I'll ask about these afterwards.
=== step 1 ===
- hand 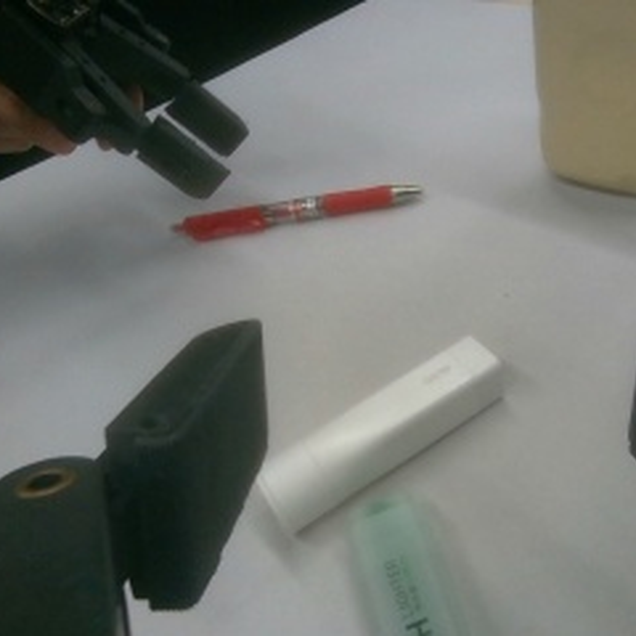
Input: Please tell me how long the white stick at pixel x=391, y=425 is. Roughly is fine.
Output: 9 cm.
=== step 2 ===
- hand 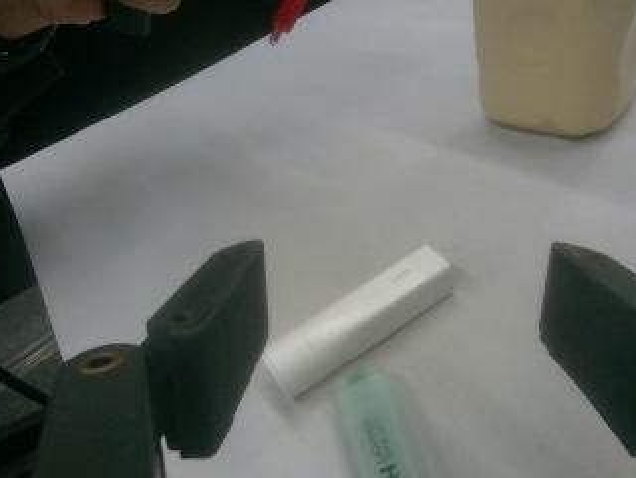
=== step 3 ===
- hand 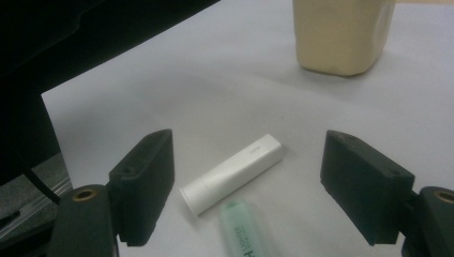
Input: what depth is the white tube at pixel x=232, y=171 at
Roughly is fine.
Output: 18 cm.
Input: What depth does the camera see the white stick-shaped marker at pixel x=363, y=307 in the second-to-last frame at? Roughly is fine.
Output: 18 cm.
